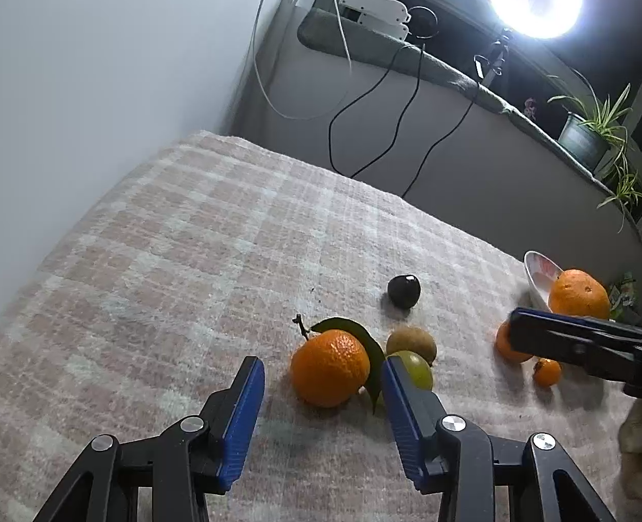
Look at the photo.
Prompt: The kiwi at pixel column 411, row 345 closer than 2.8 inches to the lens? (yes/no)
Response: no

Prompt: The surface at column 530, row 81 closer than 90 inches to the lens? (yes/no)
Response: yes

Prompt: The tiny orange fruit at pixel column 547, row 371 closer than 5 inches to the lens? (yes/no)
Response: no

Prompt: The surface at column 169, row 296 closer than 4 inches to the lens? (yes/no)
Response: no

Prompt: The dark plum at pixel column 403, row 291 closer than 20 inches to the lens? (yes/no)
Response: yes

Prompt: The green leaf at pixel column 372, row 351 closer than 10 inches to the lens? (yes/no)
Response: yes

